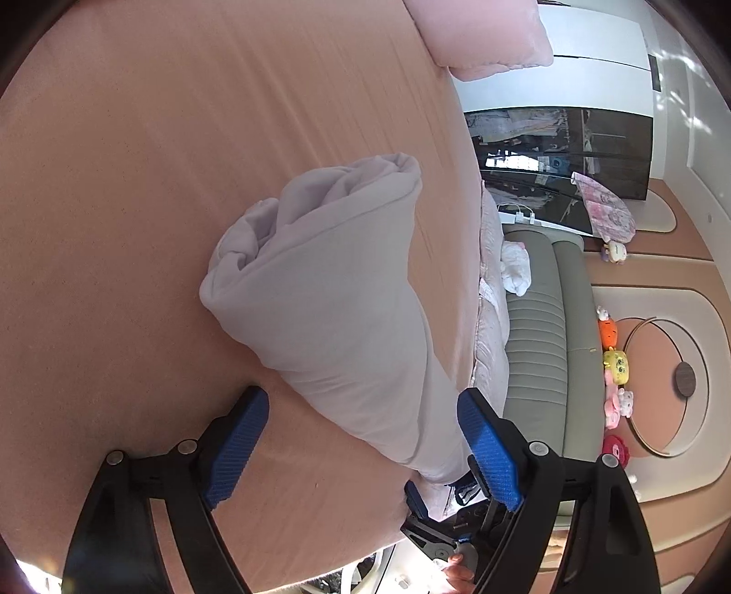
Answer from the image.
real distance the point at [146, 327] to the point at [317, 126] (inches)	5.5
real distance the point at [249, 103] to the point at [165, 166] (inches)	2.2
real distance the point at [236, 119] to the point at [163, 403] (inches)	4.5
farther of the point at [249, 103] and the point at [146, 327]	point at [249, 103]
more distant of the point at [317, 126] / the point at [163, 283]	point at [317, 126]
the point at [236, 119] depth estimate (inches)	3.6
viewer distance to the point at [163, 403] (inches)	2.8
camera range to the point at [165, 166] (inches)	2.7
